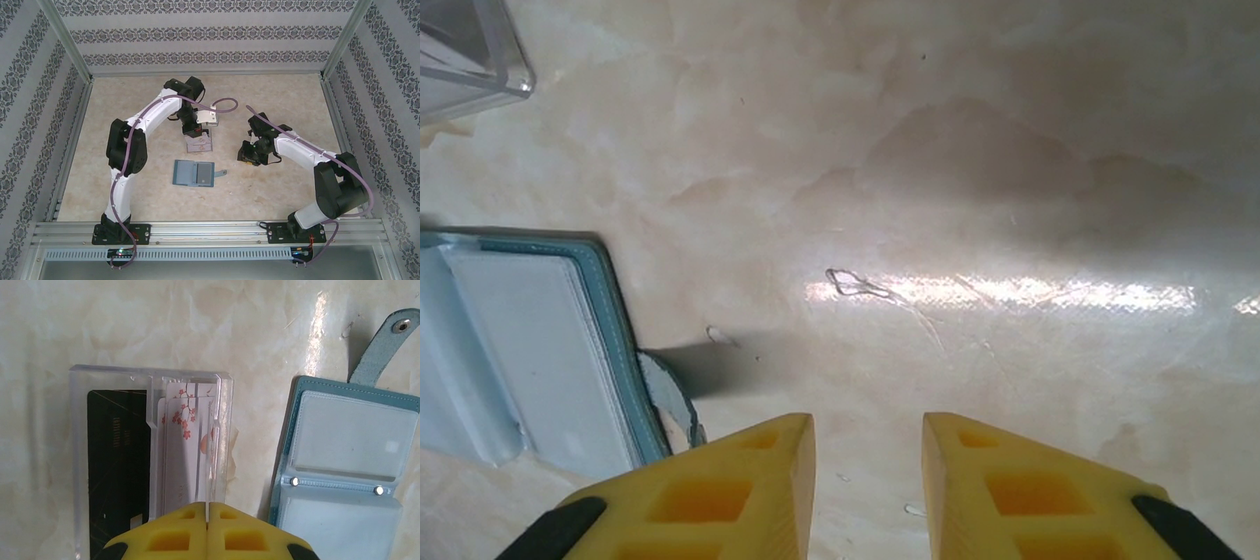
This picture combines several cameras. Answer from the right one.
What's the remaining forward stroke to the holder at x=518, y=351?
About 9.1 centimetres.
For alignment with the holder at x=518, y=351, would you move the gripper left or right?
Left.
